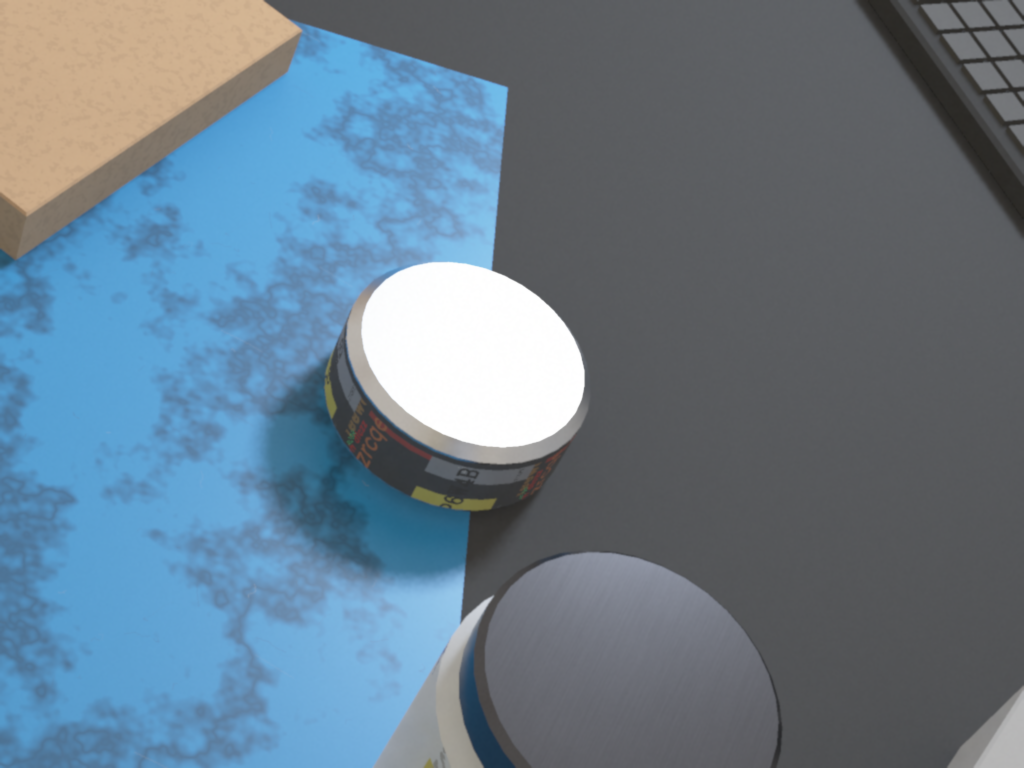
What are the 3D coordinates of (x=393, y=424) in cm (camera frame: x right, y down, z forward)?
(-3.7, 1.3, 64.7)

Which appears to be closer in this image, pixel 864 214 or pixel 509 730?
pixel 509 730

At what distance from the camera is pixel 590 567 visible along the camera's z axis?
50.0 centimetres

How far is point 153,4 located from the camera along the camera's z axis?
2.435ft

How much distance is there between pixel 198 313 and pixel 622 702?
0.877ft

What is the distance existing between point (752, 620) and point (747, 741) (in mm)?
207

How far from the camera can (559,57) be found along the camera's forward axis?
84.2 centimetres

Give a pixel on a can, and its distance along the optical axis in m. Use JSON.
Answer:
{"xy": [456, 386], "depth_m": 0.660}

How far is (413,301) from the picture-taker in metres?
0.68

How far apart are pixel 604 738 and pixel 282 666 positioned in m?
0.17

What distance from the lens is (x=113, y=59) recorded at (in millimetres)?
717

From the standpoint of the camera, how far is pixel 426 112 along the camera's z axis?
2.598ft

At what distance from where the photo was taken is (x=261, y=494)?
2.136 feet

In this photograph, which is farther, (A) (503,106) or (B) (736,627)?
(A) (503,106)

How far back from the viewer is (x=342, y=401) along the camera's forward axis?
0.67 metres

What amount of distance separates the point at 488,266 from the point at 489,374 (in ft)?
0.30

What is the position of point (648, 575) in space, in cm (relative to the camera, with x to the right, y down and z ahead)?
(3.4, 4.7, 50.5)
